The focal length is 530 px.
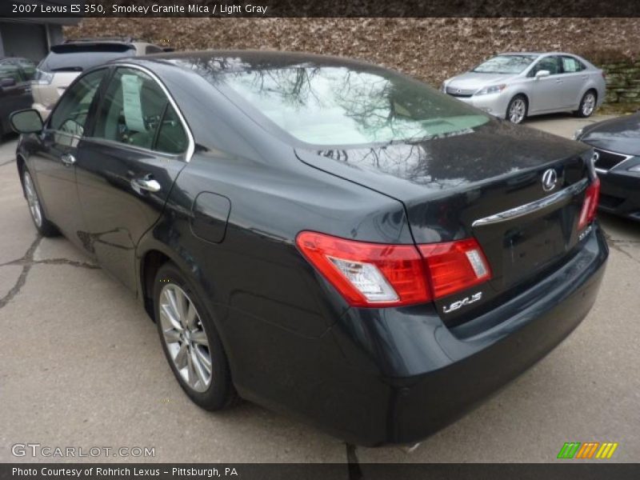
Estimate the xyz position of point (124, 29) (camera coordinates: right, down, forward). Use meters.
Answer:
(-6.67, -7.19, 18.00)

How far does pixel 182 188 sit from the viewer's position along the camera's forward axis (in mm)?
2227

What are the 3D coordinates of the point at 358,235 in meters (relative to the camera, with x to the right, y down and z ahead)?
(0.12, -0.01, 1.65)

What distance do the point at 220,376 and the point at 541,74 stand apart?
10.3 metres

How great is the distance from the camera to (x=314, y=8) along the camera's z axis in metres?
17.3

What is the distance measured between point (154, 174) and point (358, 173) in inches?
42.1

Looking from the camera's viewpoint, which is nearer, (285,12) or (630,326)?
(630,326)

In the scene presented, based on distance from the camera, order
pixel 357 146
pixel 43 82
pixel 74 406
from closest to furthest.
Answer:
pixel 357 146, pixel 74 406, pixel 43 82

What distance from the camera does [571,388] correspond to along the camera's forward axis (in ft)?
8.63

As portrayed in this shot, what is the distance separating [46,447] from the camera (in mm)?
2283

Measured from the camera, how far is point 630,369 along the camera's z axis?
276 centimetres

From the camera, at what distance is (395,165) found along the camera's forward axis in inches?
75.7

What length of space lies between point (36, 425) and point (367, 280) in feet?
5.84

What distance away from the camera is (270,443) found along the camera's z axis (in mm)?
2309

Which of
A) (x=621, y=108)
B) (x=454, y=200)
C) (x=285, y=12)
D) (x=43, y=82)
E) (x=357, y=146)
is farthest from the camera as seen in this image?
(x=285, y=12)

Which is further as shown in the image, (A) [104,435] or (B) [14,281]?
(B) [14,281]

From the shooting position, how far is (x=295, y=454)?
2.24m

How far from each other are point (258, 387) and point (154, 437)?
67cm

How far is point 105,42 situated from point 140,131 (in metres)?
7.28

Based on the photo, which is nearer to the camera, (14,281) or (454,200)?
(454,200)

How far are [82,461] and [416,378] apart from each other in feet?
4.98

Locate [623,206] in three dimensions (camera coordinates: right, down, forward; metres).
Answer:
(2.58, -0.29, 4.49)

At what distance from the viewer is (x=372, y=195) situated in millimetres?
1705
